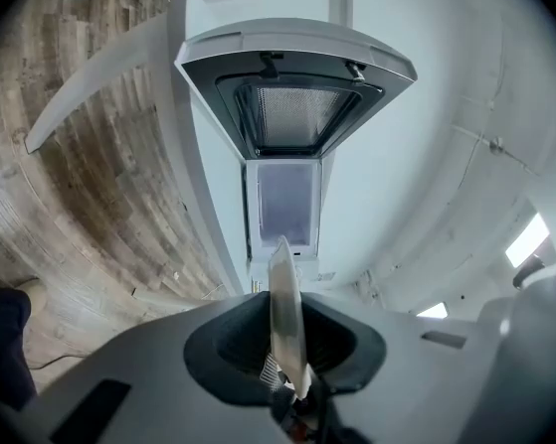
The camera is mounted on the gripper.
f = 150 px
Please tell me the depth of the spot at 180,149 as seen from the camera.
I'd say 0.19 metres.

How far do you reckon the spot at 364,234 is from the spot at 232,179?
Around 2.53 metres.

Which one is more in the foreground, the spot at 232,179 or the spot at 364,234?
Going with the spot at 232,179.

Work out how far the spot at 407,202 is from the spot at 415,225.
The distance is about 0.50 metres.

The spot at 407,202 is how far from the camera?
That's 1.86 metres.

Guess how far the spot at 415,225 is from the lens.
The depth is 1.99 metres.

